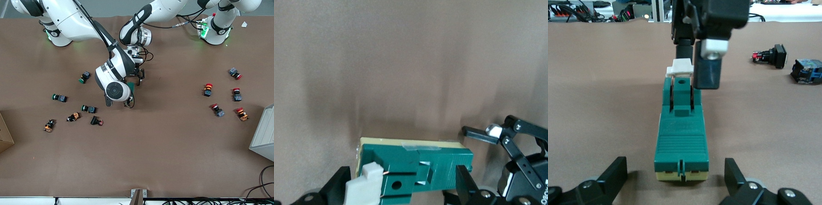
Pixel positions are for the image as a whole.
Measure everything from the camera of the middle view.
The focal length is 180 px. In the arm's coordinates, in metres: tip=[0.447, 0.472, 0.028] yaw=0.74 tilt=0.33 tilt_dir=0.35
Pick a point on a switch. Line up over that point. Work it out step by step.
Switch: pixel (424, 169)
Going straight down, the gripper lands at: (403, 168)
Offset right in the picture ≈ 0.021 m
Offset up in the picture ≈ -0.008 m
Picture right, in the arm's axes = (cos(yaw), sin(yaw)) = (cos(0.74), sin(0.74)) = (0.738, 0.674)
Picture up, in the arm's axes = (-sin(yaw), cos(yaw)) = (-0.674, 0.738)
Move = offset right × picture right + offset up × picture up = 0.021 × (0.738, 0.674) + (-0.008) × (-0.674, 0.738) = (0.021, 0.008) m
Target = tip + move = (0.447, 0.472) + (0.021, 0.008) = (0.468, 0.480) m
Length of the move = √(0.021² + 0.008²) = 0.022 m
Already lined up (within 0.02 m)? 0.022 ≥ 0.02, so no
